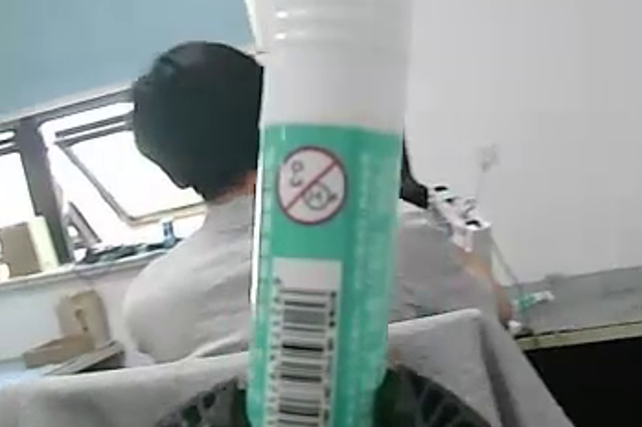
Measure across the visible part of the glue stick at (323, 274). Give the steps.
Physical size: about 2.1 cm
Edges: (253, 270), (393, 278)
Apparent size = sqrt((393 - 253)^2 + (278 - 270)^2) = 140 px
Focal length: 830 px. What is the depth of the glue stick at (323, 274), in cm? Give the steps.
Depth = focal length * physical size / apparent size = 830 * 2.1 / 140 = 12.4 cm
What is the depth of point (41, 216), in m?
2.782
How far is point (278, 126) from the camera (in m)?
0.124
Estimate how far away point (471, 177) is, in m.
2.120
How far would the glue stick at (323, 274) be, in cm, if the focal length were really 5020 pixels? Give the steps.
Depth = focal length * physical size / apparent size = 5020 * 2.1 / 140 = 75.3 cm
